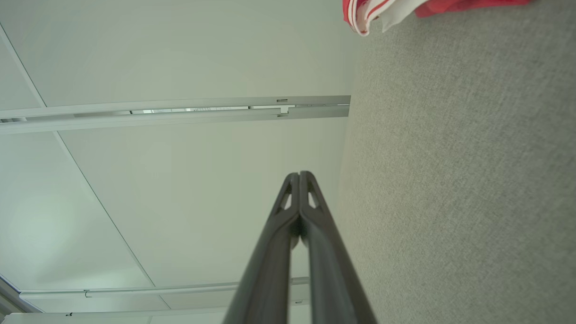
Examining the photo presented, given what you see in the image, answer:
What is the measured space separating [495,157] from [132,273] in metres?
1.406

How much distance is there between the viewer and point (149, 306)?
1.289 meters

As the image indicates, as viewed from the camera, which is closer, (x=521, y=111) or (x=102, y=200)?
(x=521, y=111)

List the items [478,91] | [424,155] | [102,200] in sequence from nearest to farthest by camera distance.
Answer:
[478,91]
[424,155]
[102,200]

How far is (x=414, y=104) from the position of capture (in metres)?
0.209

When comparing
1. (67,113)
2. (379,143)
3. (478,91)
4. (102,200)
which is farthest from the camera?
(102,200)

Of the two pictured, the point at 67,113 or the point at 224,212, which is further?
the point at 224,212

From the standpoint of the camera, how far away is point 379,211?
0.292 m

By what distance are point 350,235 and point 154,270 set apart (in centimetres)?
106.2

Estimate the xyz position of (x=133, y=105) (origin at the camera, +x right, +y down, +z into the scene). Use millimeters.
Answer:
(-442, -162, 673)

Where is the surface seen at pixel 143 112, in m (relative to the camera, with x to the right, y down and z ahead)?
(-0.427, -0.146, 0.696)

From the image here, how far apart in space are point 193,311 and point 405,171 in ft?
4.964

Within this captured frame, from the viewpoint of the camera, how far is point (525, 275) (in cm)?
12.2

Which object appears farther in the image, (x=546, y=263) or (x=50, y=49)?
(x=50, y=49)

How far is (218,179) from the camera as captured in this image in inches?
33.21

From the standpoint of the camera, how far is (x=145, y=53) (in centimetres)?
61.1

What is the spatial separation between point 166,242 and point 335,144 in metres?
0.801

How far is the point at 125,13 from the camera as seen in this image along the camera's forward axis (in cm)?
55.8

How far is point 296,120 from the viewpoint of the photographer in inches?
29.60

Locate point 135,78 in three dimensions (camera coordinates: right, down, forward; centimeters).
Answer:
(-42.1, -23.0, 64.4)

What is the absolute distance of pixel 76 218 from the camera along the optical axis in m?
0.893

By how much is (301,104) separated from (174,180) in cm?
51.0

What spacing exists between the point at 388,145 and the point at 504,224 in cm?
14.2
